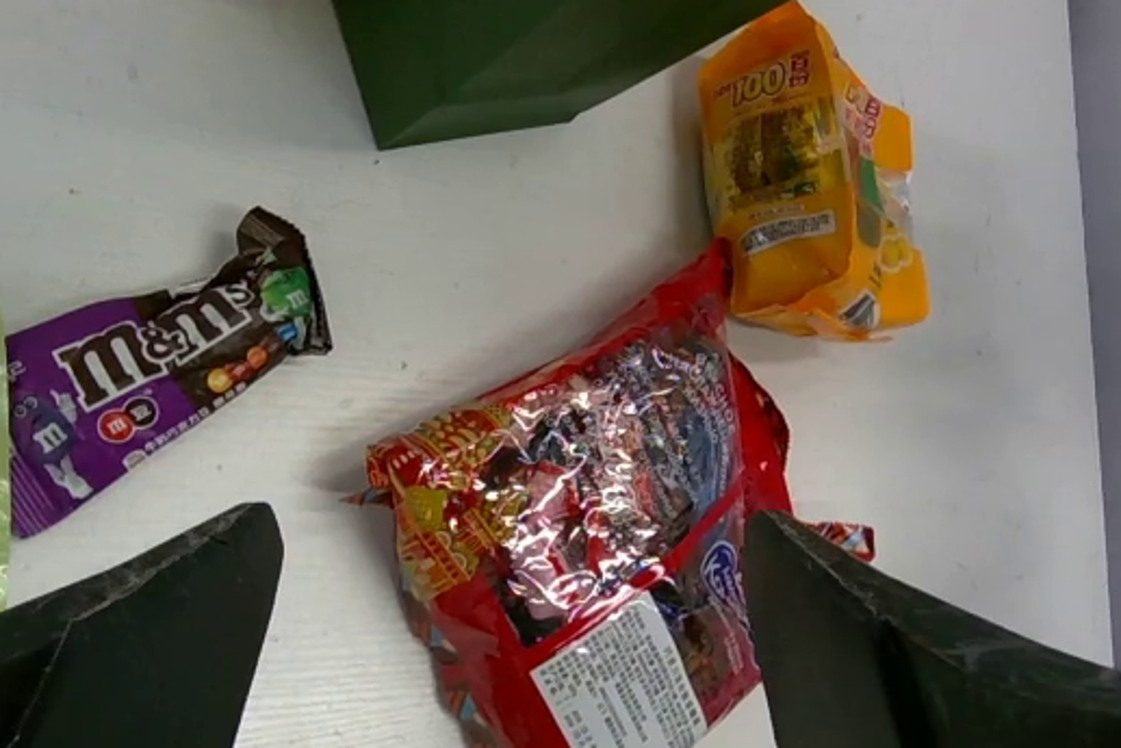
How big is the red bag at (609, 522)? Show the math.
Physical size ≈ 17.6 cm
Edges: (524, 376), (723, 717)
Size in pixels = √((723 − 524)² + (717 − 376)²) = 395 px
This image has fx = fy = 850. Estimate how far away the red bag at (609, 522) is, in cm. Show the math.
Depth = focal length × physical size ÷ size in pixels = 850 × 17.6 ÷ 395 = 37.9 cm
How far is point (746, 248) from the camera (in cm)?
42.4
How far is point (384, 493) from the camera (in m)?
0.331
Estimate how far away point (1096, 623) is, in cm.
71.1
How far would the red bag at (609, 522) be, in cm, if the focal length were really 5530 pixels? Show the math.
Depth = focal length × physical size ÷ size in pixels = 5530 × 17.6 ÷ 395 = 246.4 cm
